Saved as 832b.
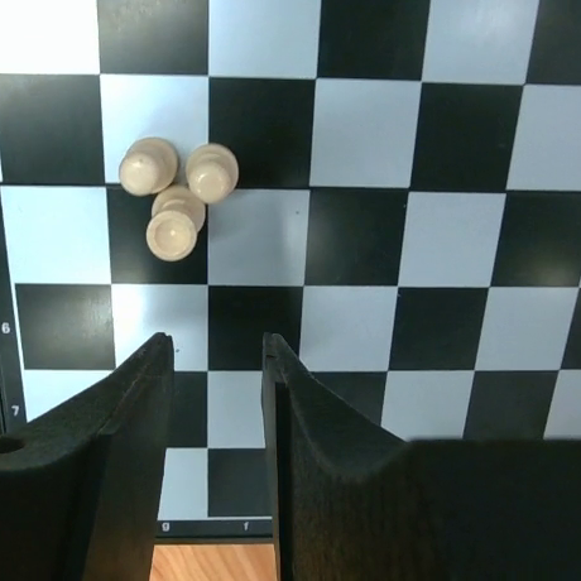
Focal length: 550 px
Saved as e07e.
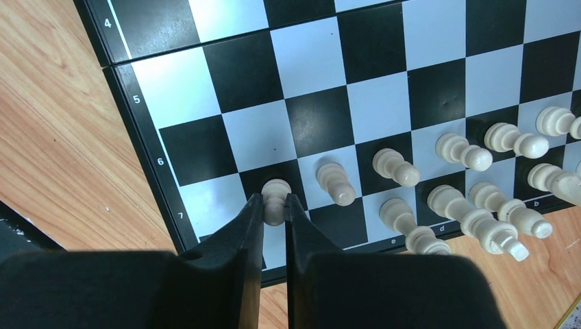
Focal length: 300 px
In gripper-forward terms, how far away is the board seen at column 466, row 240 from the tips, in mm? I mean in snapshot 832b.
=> about 41 millimeters
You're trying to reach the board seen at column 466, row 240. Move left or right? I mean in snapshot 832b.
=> right
